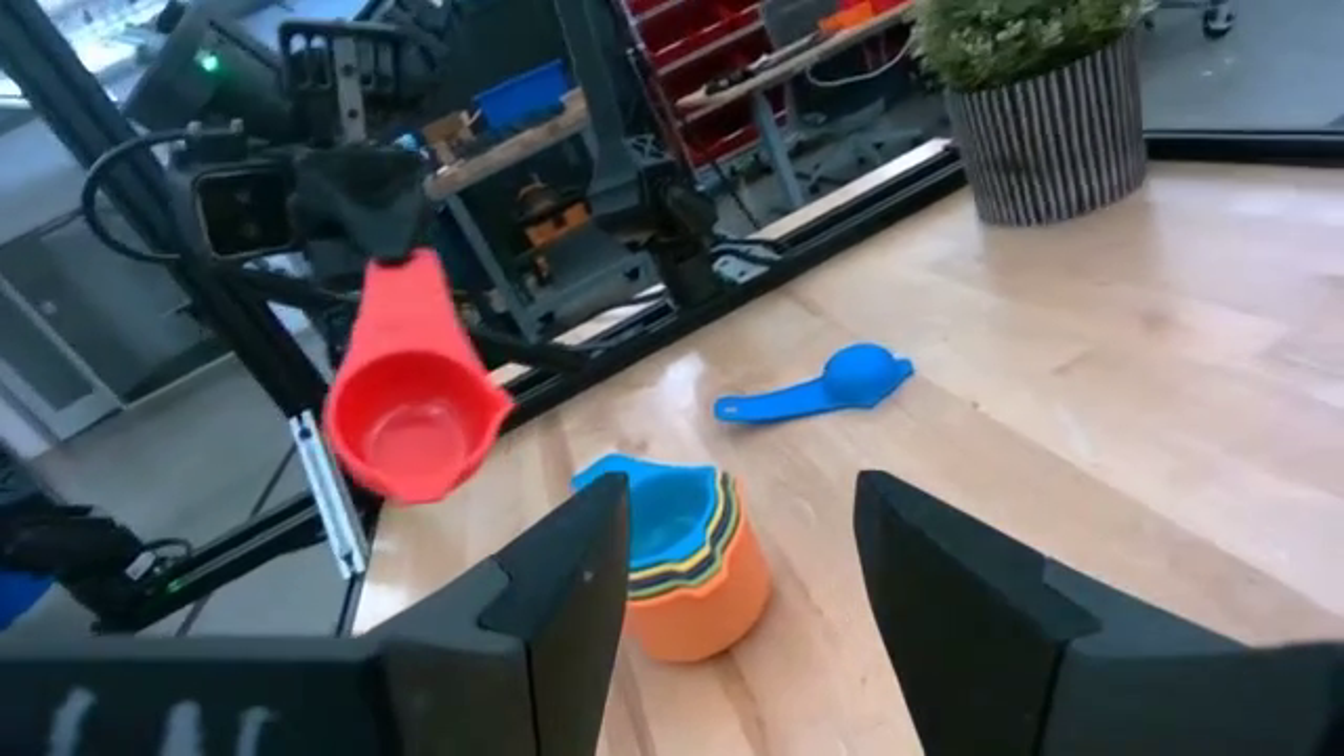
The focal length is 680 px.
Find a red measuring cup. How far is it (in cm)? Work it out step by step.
Location: (416, 406)
Edges: (323, 423), (470, 347)
Size in the image = sqrt((470 - 323)^2 + (423 - 347)^2) = 165 px
True size: about 6.0 cm
Distance = focal length * true size / size in the image = 680 * 6.0 / 165 = 24.7 cm
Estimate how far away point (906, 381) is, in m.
0.437
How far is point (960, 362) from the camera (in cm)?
42.9
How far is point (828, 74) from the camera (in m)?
3.363
